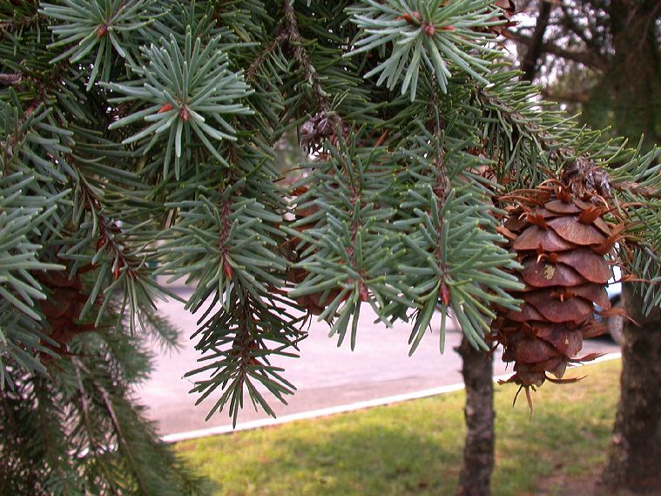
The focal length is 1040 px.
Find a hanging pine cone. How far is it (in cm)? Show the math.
Pixel: (556, 280)
Edges: (528, 393), (569, 184)
Size in the image = sqrt((569 - 528)^2 + (393 - 184)^2) = 213 px
True size ≈ 7.0 cm
Distance from the camera = focal length * true size / size in the image = 1040 * 7.0 / 213 = 34.2 cm
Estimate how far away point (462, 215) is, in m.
0.332
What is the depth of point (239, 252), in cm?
33.2
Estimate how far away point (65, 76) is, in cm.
34.1
